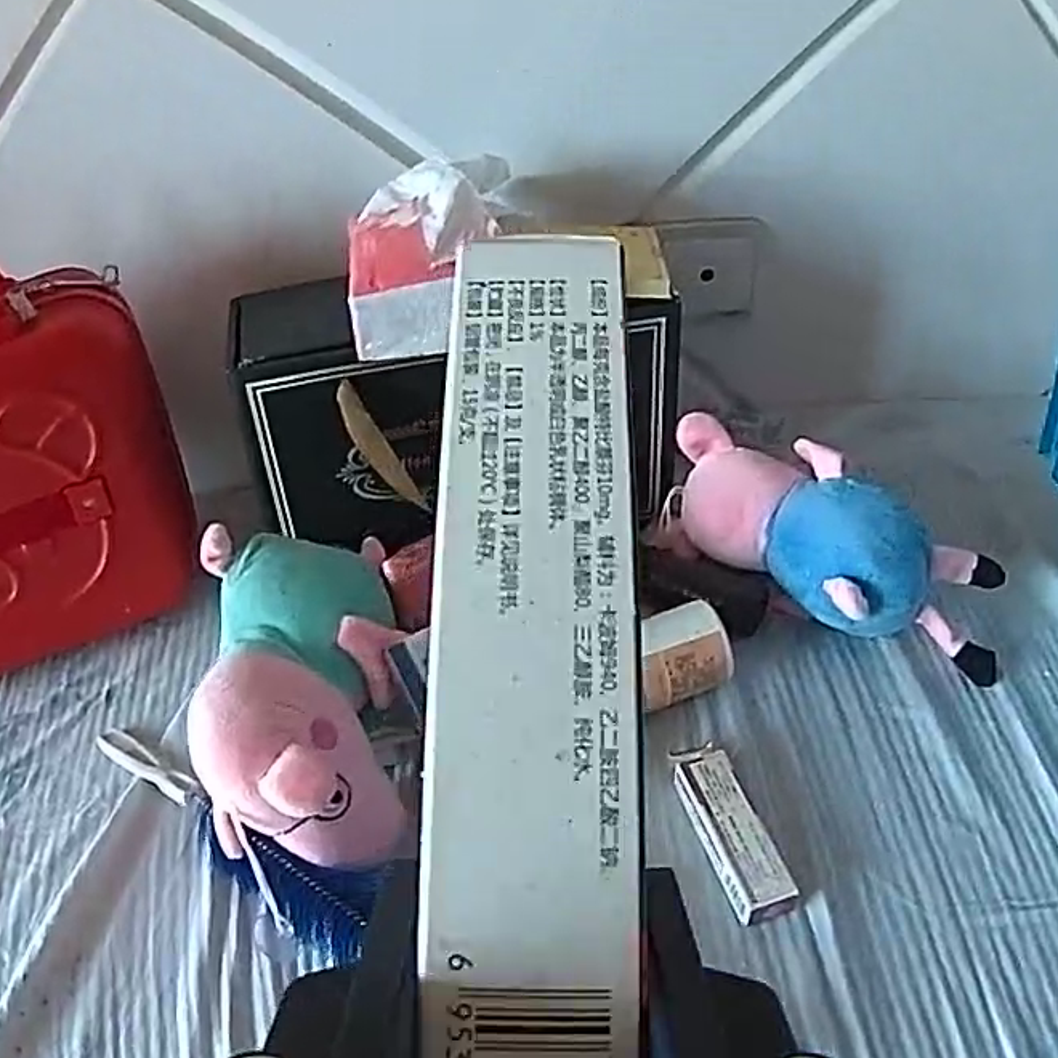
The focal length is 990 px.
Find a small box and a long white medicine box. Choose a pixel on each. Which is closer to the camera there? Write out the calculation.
Small box: pixel (736, 839), depth ≈ 50.1 cm
Long white medicine box: pixel (536, 747), depth ≈ 10.2 cm
Comparison: 10.2 < 50.1
Answer: long white medicine box
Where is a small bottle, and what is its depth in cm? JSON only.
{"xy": [685, 659], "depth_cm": 55.5}
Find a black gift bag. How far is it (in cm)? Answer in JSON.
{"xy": [332, 427], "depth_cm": 58.8}
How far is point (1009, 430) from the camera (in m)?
0.779
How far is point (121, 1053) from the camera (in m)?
0.444
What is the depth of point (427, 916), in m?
0.097
